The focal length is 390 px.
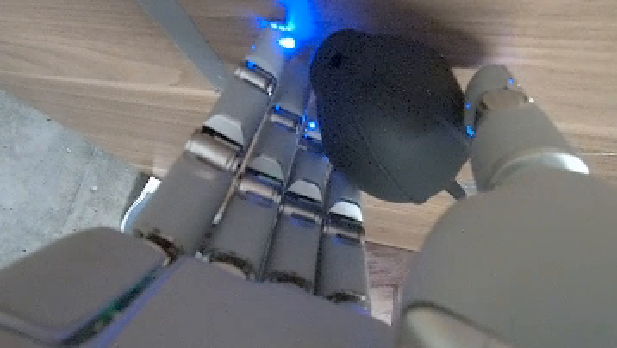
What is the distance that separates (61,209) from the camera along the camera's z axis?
0.397m

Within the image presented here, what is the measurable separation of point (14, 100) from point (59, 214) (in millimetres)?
109

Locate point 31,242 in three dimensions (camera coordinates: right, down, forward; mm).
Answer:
(-261, 61, 374)

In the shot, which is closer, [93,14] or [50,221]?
[93,14]

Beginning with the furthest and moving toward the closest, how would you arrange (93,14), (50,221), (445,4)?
(50,221) > (93,14) > (445,4)

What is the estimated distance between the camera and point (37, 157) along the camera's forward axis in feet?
1.206

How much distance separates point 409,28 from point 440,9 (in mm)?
14

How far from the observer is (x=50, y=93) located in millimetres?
299

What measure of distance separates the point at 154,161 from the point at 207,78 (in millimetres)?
226

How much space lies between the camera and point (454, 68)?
149 mm

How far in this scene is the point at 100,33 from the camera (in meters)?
0.198

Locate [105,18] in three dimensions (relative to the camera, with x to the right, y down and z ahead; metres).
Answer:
(-0.092, -0.065, 0.184)

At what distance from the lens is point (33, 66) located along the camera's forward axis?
257 mm

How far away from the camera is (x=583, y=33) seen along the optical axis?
0.118 m

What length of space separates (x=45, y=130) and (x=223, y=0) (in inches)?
12.02

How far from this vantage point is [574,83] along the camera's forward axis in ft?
0.455

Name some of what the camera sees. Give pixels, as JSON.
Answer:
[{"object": "air blower", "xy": [388, 114]}]
